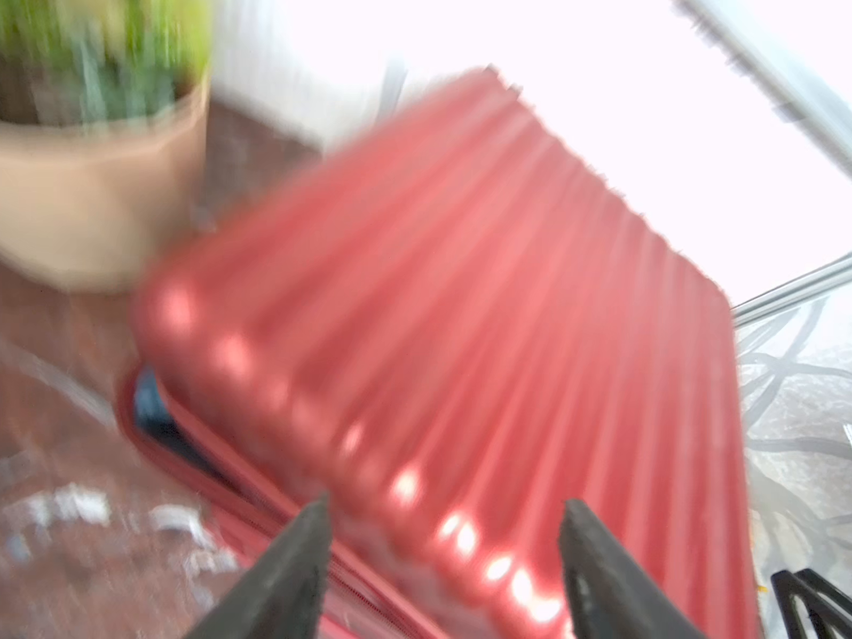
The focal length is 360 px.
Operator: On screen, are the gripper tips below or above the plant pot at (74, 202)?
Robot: Below
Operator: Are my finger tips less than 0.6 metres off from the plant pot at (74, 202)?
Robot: Yes
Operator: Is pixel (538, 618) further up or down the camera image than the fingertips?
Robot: Down
